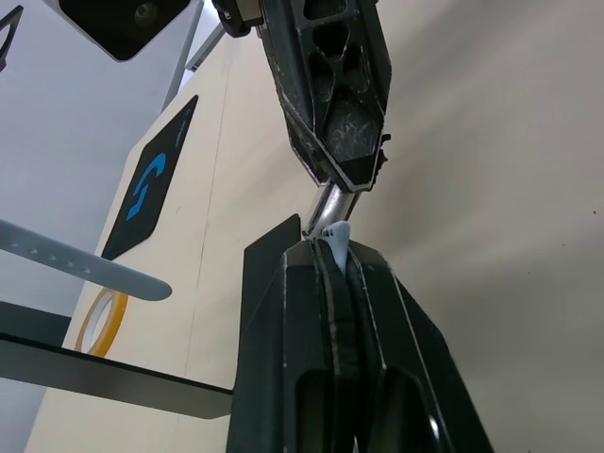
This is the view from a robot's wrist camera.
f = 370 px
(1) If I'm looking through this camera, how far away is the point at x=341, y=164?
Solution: Somewhere near 0.087 meters.
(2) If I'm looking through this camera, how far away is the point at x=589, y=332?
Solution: Somewhere near 0.098 meters.
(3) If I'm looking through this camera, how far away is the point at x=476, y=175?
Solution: Somewhere near 0.146 meters.
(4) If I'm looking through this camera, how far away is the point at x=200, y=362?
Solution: Somewhere near 0.250 meters.
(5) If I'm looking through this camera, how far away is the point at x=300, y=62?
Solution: Somewhere near 0.087 meters.
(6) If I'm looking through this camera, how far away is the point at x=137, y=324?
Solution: Somewhere near 0.373 meters.
